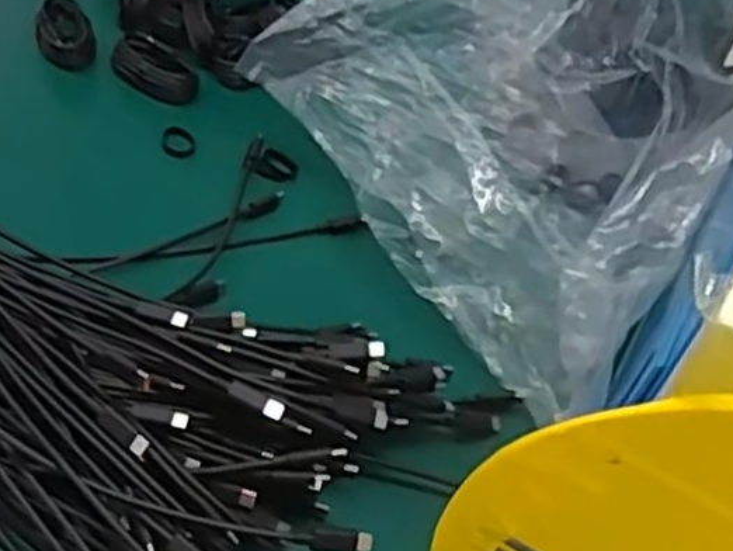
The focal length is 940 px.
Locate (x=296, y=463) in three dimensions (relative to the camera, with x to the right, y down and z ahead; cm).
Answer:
(-3.3, 8.7, 43.4)

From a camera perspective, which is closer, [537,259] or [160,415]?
[160,415]

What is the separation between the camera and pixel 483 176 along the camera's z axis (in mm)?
541

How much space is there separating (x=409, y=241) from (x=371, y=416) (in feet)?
0.429

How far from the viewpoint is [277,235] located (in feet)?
1.947

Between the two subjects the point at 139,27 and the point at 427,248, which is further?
the point at 139,27

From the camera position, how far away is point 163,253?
0.570 metres

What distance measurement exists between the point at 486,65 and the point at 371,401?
218mm

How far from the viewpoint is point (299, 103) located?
629mm

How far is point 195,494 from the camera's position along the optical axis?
0.413 meters

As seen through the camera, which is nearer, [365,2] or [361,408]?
[361,408]

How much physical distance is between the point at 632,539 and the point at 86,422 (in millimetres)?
252

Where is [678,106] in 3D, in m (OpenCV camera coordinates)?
(0.161, -0.088, 0.543)

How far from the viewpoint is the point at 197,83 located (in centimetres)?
67.8

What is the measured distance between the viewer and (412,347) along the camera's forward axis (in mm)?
549

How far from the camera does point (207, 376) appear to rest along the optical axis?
0.443 m

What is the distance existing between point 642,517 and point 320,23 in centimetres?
42.9

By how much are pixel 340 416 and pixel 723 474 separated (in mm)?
250

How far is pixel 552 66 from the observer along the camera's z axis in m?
0.558

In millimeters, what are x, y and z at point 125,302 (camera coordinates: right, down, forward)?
(-122, 14, 466)

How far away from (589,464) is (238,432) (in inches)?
9.50

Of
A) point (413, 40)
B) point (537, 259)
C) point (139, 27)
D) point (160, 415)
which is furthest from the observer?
point (139, 27)

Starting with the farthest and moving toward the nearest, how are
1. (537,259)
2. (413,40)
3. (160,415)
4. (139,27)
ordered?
1. (139,27)
2. (413,40)
3. (537,259)
4. (160,415)
